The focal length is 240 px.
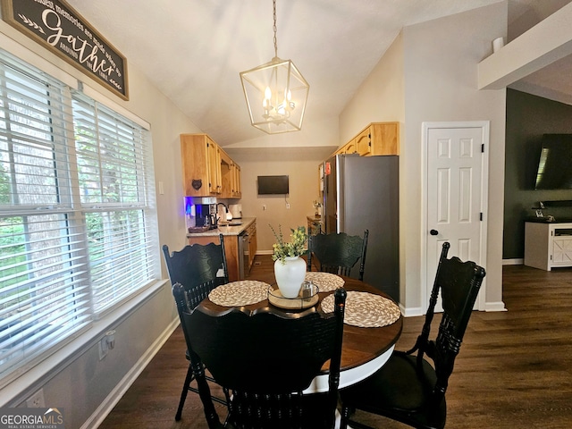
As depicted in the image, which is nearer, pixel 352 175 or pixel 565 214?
pixel 352 175

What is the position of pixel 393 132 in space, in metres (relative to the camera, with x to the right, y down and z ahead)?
(1.23, -0.93, 2.78)

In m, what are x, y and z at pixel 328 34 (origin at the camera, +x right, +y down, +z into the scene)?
(0.43, -1.83, 2.47)

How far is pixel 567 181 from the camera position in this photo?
14.4 ft

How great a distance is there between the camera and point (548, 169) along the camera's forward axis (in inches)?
171

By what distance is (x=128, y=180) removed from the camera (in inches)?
83.0

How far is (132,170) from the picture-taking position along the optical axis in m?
2.18

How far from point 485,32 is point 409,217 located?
2124 millimetres

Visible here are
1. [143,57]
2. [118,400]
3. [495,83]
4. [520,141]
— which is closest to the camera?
[118,400]

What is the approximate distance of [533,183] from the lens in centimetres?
452

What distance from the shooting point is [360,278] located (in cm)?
197

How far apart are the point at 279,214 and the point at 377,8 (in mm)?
4415

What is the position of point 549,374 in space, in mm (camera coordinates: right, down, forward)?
(1934, 1179, 1792)

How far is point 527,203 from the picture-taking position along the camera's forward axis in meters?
4.60

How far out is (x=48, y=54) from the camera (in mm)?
1333

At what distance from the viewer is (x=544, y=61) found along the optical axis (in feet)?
6.91

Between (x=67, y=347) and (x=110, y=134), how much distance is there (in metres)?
1.46

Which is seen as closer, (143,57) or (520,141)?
(143,57)

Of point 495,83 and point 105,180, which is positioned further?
point 495,83

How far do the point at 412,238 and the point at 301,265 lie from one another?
1958mm

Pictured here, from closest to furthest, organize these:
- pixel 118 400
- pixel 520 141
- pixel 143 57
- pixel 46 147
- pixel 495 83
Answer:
pixel 46 147
pixel 118 400
pixel 143 57
pixel 495 83
pixel 520 141

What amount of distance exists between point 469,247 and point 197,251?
9.39ft

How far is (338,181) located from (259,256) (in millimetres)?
3645
